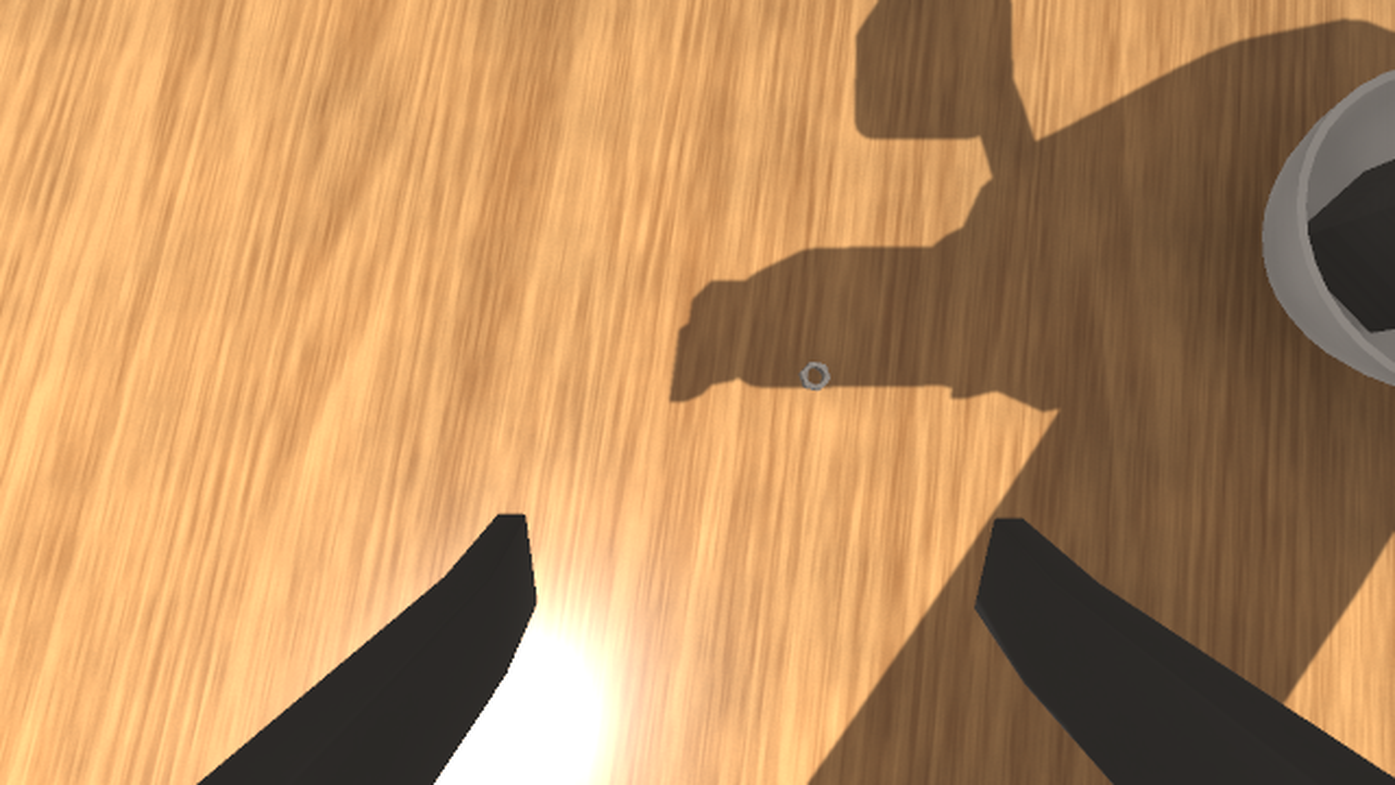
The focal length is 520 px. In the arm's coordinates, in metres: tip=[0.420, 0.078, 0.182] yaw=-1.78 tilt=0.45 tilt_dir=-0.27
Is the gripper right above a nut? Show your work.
Nut: at (805, 380)
Spot straight below the gripper: (727, 510)
Gap right in the picture: about 0.028 m
Gap up in the picture: about 0.047 m
Picture right, in the arm's axes = (cos(yaw), sin(yaw)) = (cos(-1.78), sin(-1.78)) = (-0.208, -0.978)
Picture up, in the arm's axes = (-sin(yaw), cos(yaw)) = (0.978, -0.208)
Move = gap right * picture right + gap up * picture up = 0.028 * (-0.208, -0.978) + 0.047 * (0.978, -0.208) = (0.040, -0.037) m
New position = tip + move = (0.420, 0.078) + (0.040, -0.037) = (0.460, 0.041) m
Distance to move = sqrt(0.040^2 + (-0.037)^2) = 0.054 m
Lined up (within 0.02 m)? 0.054 >= 0.02, so no
